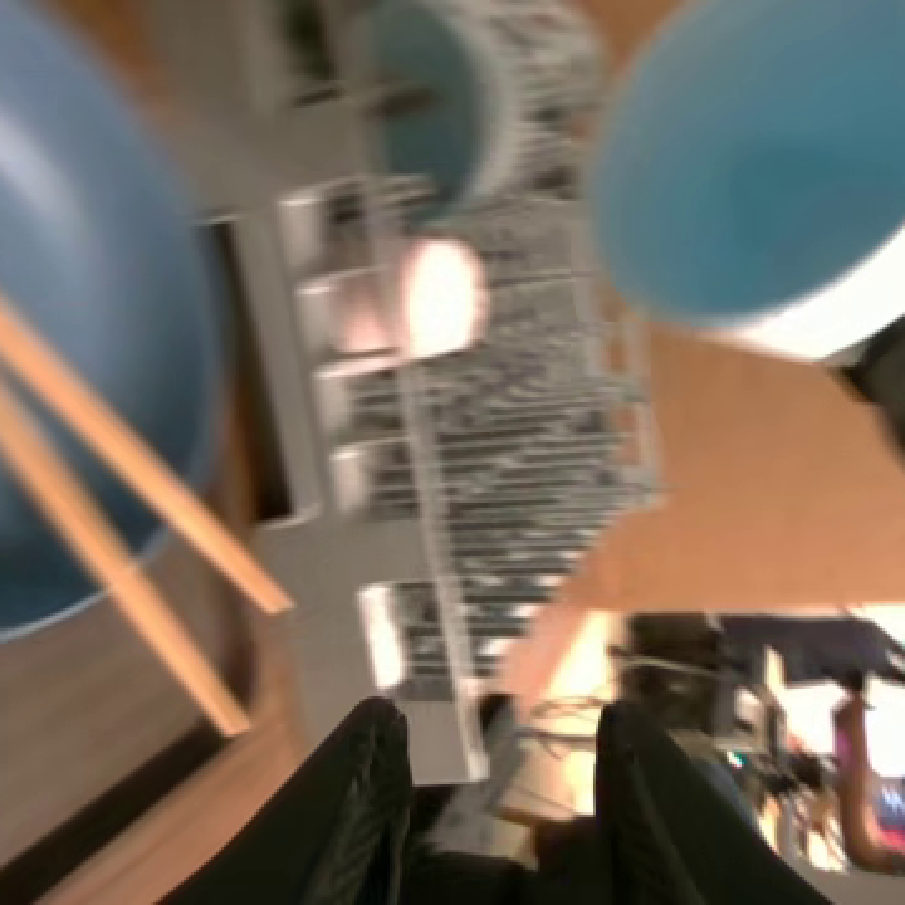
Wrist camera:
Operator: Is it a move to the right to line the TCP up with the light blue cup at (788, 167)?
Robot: Yes
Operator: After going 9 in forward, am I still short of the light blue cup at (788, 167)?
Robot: No
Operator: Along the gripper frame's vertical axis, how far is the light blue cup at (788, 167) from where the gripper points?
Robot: 2.0 in up
